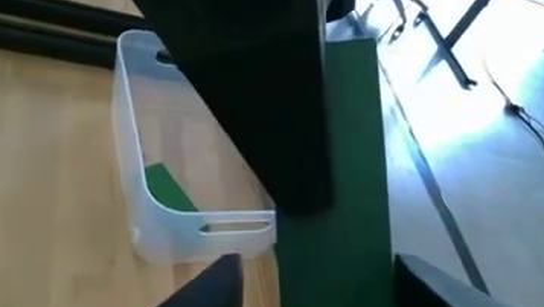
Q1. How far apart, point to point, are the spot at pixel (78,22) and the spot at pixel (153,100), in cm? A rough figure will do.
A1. ~12 cm

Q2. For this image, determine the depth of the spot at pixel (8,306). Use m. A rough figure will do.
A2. Around 0.32 m.

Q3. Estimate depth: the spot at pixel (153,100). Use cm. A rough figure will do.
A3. It's 51 cm away.

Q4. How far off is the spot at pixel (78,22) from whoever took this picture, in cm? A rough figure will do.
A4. About 53 cm from the camera.

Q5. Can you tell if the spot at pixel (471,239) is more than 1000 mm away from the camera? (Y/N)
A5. Y

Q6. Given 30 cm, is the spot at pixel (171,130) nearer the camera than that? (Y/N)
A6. N

